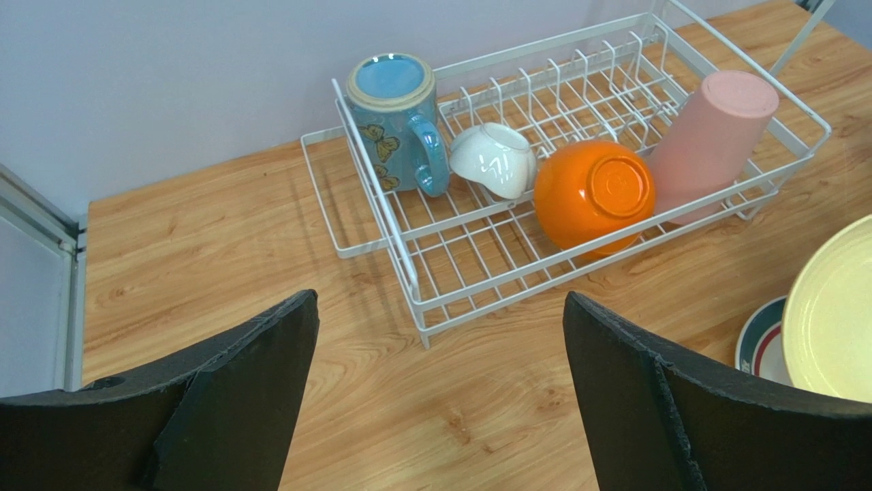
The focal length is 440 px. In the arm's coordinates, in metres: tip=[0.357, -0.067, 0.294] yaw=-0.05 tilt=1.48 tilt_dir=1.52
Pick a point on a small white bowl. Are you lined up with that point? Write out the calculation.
Small white bowl: at (493, 159)
Going straight down, the gripper lands at: (460, 458)
Gap right in the image ~ 0.039 m
Gap up in the image ~ 0.245 m
Image right, in the arm's axes = (cos(yaw), sin(yaw)) = (cos(-0.05), sin(-0.05)) = (0.999, -0.050)
Image up, in the arm's axes = (-sin(yaw), cos(yaw)) = (0.050, 0.999)
Move = gap right * image right + gap up * image up = 0.039 * (0.999, -0.050) + 0.245 * (0.050, 0.999) = (0.051, 0.243) m
New position = tip + move = (0.357, -0.067) + (0.051, 0.243) = (0.408, 0.176) m
Length of the move = sqrt(0.051**2 + 0.243**2) = 0.248 m
Lined up (within 0.02 m)? 0.248 >= 0.02, so no
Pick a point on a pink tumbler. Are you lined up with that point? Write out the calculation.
Pink tumbler: at (706, 143)
Going straight down, the gripper lands at: (460, 458)
Gap right in the image ~ 0.219 m
Gap up in the image ~ 0.223 m
Image right, in the arm's axes = (cos(yaw), sin(yaw)) = (cos(-0.05), sin(-0.05)) = (0.999, -0.050)
Image up, in the arm's axes = (-sin(yaw), cos(yaw)) = (0.050, 0.999)
Move = gap right * image right + gap up * image up = 0.219 * (0.999, -0.050) + 0.223 * (0.050, 0.999) = (0.230, 0.212) m
New position = tip + move = (0.357, -0.067) + (0.230, 0.212) = (0.587, 0.145) m
Length of the move = sqrt(0.230**2 + 0.212**2) = 0.313 m
Lined up (within 0.02 m)? 0.313 >= 0.02, so no
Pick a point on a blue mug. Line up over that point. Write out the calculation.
Blue mug: at (394, 123)
Going straight down, the gripper lands at: (460, 458)
Gap right in the image ~ -0.053 m
Gap up in the image ~ 0.256 m
Image right, in the arm's axes = (cos(yaw), sin(yaw)) = (cos(-0.05), sin(-0.05)) = (0.999, -0.050)
Image up, in the arm's axes = (-sin(yaw), cos(yaw)) = (0.050, 0.999)
Move = gap right * image right + gap up * image up = -0.053 * (0.999, -0.050) + 0.256 * (0.050, 0.999) = (-0.040, 0.258) m
New position = tip + move = (0.357, -0.067) + (-0.040, 0.258) = (0.317, 0.191) m
Length of the move = sqrt((-0.040)**2 + 0.258**2) = 0.261 m
Lined up before the move (within 0.02 m)? 0.261 >= 0.02, so no
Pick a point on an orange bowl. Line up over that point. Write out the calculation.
Orange bowl: at (593, 194)
Going straight down, the gripper lands at: (460, 458)
Gap right in the image ~ 0.121 m
Gap up in the image ~ 0.189 m
Image right, in the arm's axes = (cos(yaw), sin(yaw)) = (cos(-0.05), sin(-0.05)) = (0.999, -0.050)
Image up, in the arm's axes = (-sin(yaw), cos(yaw)) = (0.050, 0.999)
Move = gap right * image right + gap up * image up = 0.121 * (0.999, -0.050) + 0.189 * (0.050, 0.999) = (0.130, 0.183) m
New position = tip + move = (0.357, -0.067) + (0.130, 0.183) = (0.487, 0.116) m
Length of the move = sqrt(0.130**2 + 0.183**2) = 0.224 m
Lined up before the move (within 0.02 m)? 0.224 >= 0.02, so no
